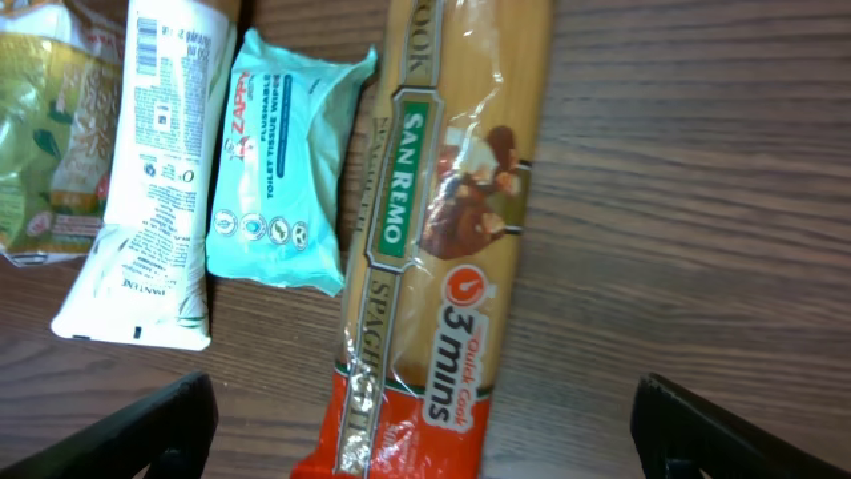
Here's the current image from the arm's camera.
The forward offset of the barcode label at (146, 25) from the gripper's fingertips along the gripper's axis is 15.5cm.
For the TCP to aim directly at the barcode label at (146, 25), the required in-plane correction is 13.3cm left and 7.8cm up.
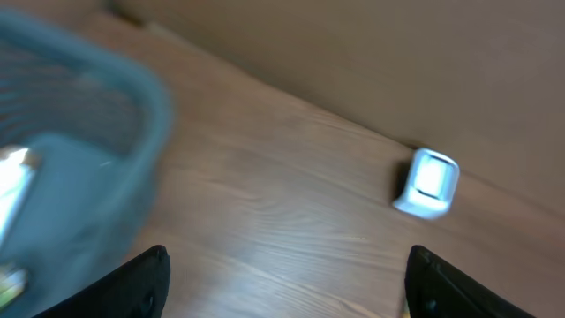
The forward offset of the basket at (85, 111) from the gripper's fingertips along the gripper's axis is 30.1cm.
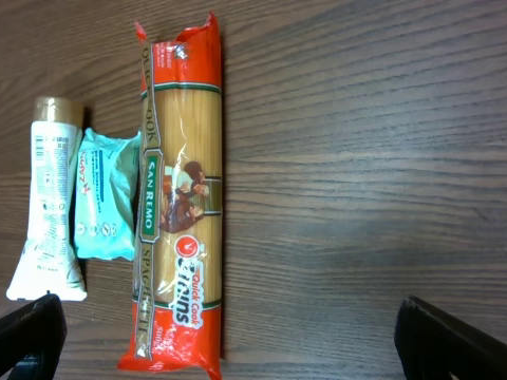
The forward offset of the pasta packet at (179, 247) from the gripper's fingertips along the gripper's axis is 16.4cm.
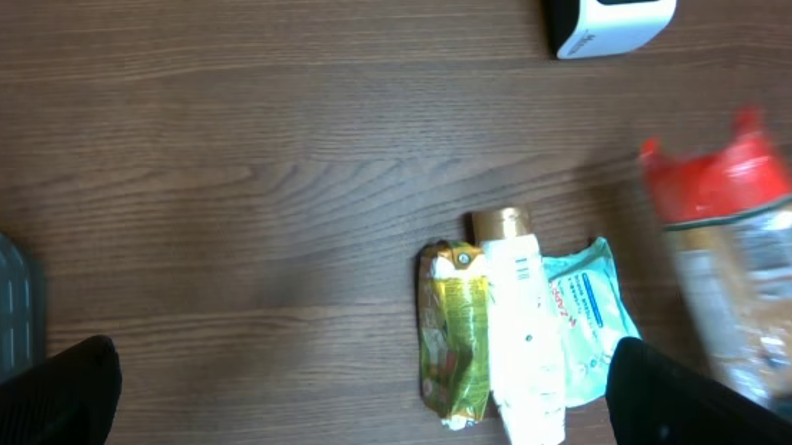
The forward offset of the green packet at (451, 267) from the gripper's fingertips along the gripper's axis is 23.0cm.
